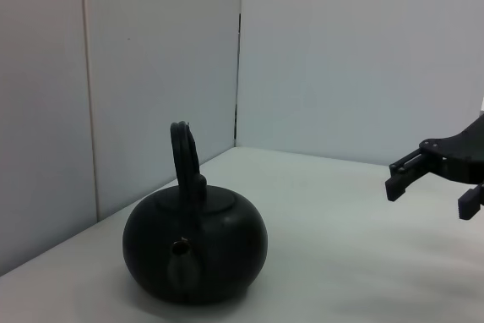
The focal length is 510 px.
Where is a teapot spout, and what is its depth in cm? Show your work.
Position in the image: (183, 270)
Endpoints: (167, 274), (197, 260)
Span in the image = sqrt((197 - 167)**2 + (274 - 260)**2) = 33 px
True span ~ 2.4 cm
Depth = focal length * true span / span in the image = 510 * 2.4 / 33 = 37.1 cm
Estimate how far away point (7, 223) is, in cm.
50.6
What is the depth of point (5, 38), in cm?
45.9
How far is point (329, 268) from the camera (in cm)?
52.6
